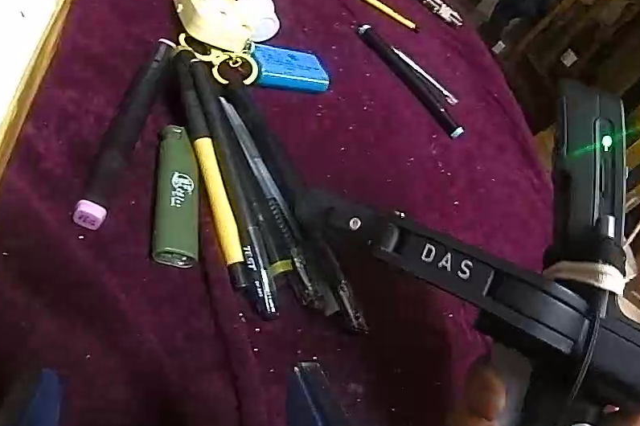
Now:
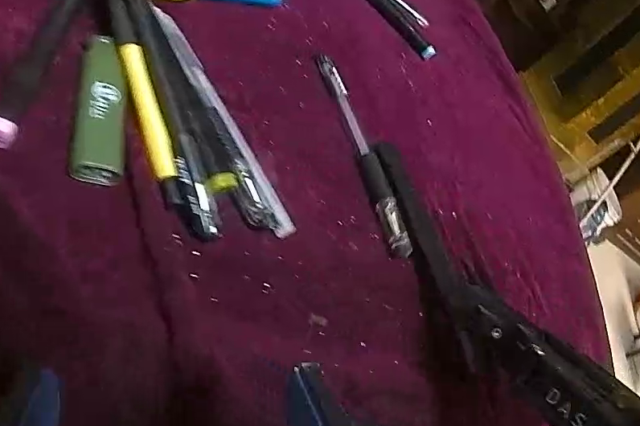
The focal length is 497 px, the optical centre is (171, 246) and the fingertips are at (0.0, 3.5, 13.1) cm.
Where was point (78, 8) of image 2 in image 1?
[153, 97]
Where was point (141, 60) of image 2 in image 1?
[212, 152]
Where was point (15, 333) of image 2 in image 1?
[104, 398]
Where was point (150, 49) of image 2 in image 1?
[220, 142]
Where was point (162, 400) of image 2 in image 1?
out of view
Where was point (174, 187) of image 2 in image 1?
[241, 272]
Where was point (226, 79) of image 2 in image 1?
[281, 166]
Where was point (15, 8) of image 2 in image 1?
[93, 91]
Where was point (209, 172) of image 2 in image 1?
[271, 259]
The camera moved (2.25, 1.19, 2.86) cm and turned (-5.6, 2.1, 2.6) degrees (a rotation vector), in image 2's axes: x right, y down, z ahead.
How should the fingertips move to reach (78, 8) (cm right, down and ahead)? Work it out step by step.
In image 1: (153, 97)
Lens distortion: too large to triangulate
Estimated depth ≈ 22.1 cm
Right of the camera ≈ -4.5 cm
Down from the camera ≈ -11.7 cm
From the fingertips = (right, down, depth) - fingertips = (-4.5, -11.7, 22.1) - (0.0, 3.5, 13.1) = (-4.5, -15.2, 9.0) cm
Between the fingers? no
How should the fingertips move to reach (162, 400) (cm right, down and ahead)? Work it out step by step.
In image 1: out of view, so can't triangulate
Estimated depth ≈ 16.4 cm
Right of the camera ≈ -0.3 cm
Down from the camera ≈ 5.3 cm
From the fingertips = (right, down, depth) - fingertips = (-0.3, 5.3, 16.4) - (0.0, 3.5, 13.1) = (-0.3, 1.8, 3.3) cm
Between the fingers? no
